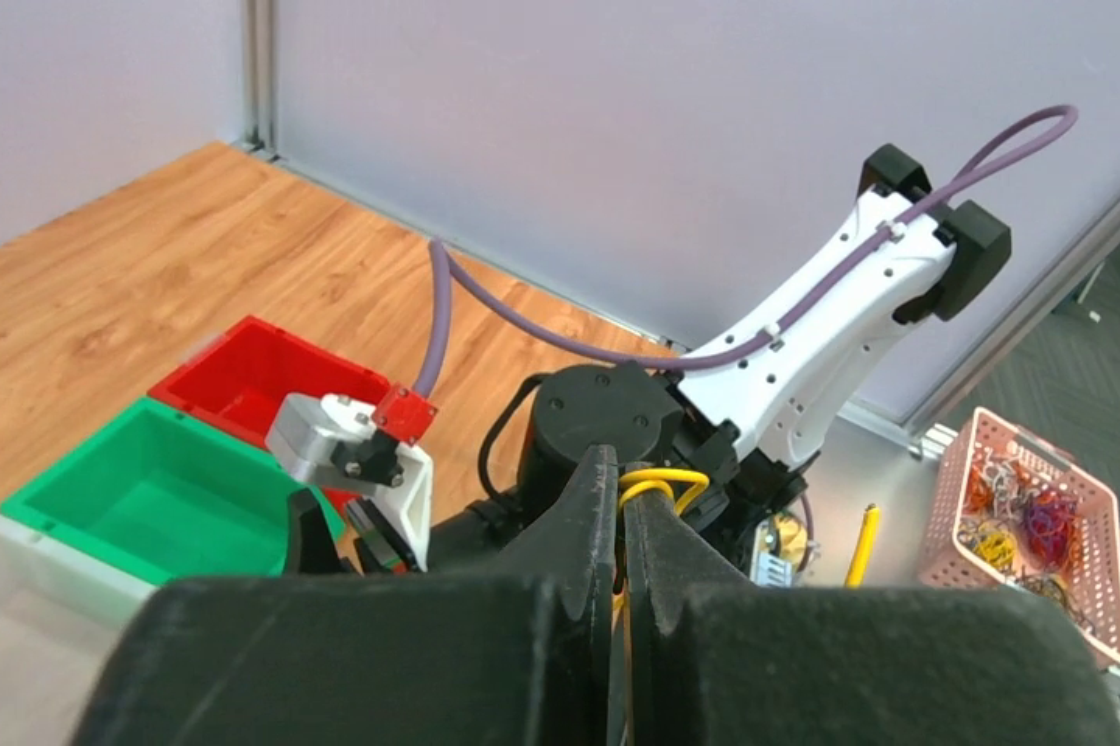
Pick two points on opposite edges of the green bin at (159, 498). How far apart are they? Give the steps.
Real size ≈ 12.6 cm
Edge pixels: (125, 571), (196, 419)
Apparent size = sqrt((196 - 125)^2 + (571 - 419)^2) = 168 px
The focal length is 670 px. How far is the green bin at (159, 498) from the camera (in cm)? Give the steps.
Depth = focal length * real size / apparent size = 670 * 12.6 / 168 = 50.2 cm
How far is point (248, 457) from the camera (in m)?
0.52
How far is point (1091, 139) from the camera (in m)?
0.70
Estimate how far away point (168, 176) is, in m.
0.81
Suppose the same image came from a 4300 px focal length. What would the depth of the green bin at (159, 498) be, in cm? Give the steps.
Depth = focal length * real size / apparent size = 4300 * 12.6 / 168 = 322.5 cm
